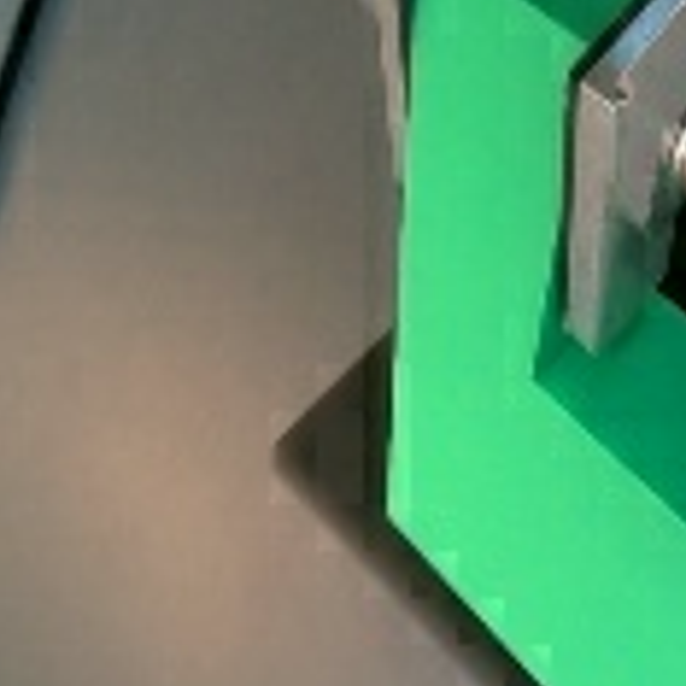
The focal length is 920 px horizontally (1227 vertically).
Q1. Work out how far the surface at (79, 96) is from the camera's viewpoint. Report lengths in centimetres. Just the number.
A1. 28.3

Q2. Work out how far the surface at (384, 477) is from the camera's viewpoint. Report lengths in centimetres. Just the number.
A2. 20.7

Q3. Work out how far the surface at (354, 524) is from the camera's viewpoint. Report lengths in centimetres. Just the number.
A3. 20.0

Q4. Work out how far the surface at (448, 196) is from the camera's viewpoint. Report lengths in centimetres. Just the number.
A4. 14.3

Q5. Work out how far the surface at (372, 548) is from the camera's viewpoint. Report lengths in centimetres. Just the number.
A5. 19.8

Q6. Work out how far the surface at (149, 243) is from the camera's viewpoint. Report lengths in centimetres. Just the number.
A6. 26.6

